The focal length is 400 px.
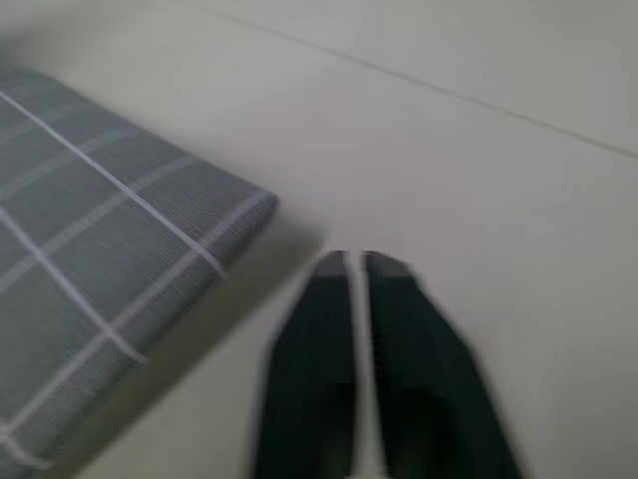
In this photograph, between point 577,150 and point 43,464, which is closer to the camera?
point 43,464

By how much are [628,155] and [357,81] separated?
156 millimetres

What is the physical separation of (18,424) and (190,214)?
0.281 ft

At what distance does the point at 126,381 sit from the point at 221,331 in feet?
0.114

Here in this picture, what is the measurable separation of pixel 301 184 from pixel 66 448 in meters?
0.135

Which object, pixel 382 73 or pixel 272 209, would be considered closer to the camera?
pixel 272 209

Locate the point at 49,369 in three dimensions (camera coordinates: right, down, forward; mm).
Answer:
(-85, 42, 125)

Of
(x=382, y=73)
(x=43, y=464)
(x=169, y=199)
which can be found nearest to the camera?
(x=43, y=464)

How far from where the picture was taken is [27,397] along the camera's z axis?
120 millimetres

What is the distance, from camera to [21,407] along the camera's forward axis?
4.68 inches

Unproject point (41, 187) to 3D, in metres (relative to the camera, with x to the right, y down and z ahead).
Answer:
(-0.119, -0.023, 0.170)

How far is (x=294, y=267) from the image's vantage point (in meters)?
0.156

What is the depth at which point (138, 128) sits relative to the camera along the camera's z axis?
7.83 inches

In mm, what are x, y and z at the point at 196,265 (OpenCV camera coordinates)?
(-42, 10, 142)

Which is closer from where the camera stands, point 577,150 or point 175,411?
point 175,411

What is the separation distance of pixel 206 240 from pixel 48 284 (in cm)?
5.8

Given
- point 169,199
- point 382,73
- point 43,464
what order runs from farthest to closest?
point 382,73, point 169,199, point 43,464

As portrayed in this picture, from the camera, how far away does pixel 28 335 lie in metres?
0.130

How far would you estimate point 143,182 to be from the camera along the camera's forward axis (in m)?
0.166

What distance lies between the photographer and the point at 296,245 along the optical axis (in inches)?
6.44

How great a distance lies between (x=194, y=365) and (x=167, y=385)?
0.034 feet

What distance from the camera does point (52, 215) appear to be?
16.0 centimetres

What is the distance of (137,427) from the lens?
0.124m
